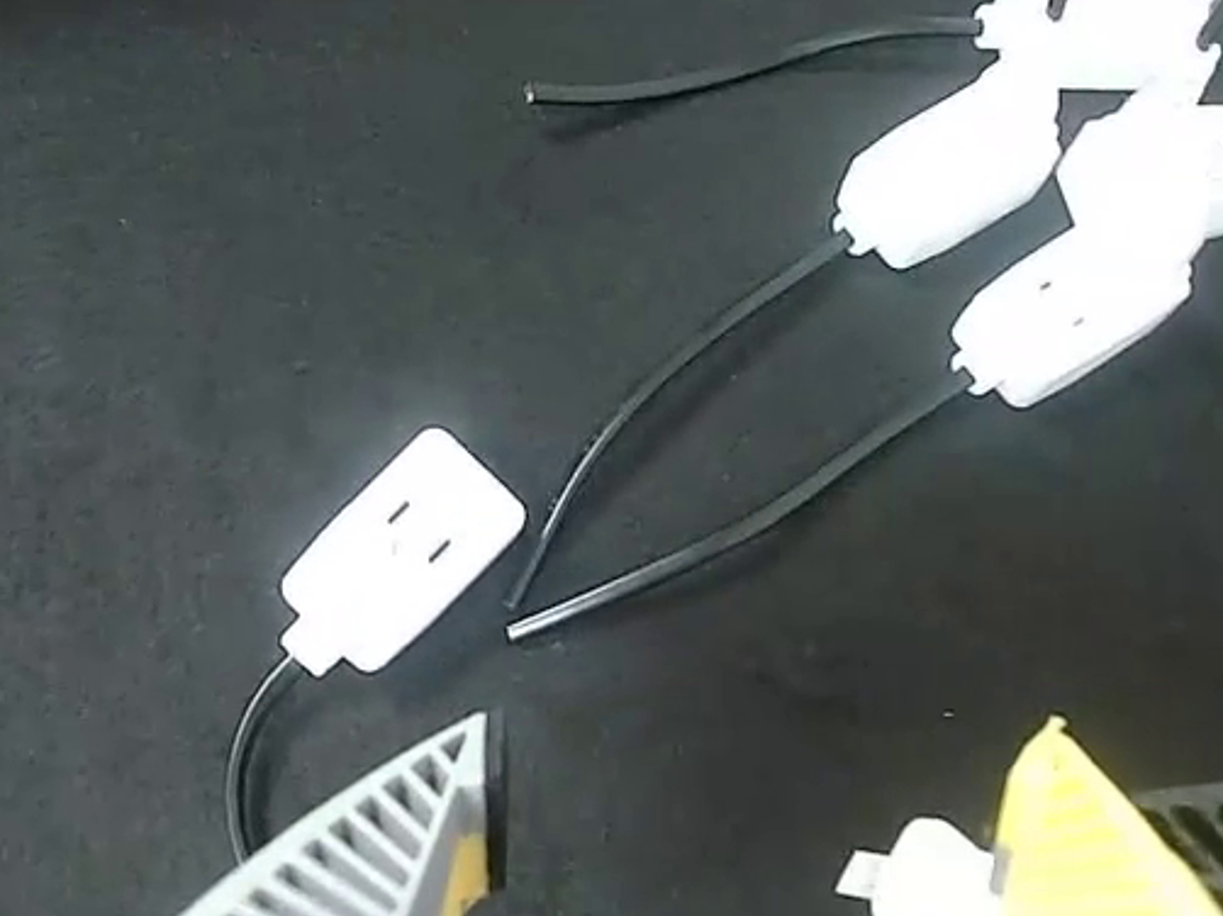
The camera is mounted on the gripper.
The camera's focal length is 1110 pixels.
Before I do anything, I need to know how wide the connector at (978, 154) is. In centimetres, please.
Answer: 3.2 cm
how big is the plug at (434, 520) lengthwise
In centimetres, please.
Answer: 5.6 cm
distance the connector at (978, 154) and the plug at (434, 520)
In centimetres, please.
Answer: 16.1 cm
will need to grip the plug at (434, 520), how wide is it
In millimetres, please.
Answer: 30 mm
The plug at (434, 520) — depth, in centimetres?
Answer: 23.3 cm
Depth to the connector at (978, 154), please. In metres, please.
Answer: 0.271 m
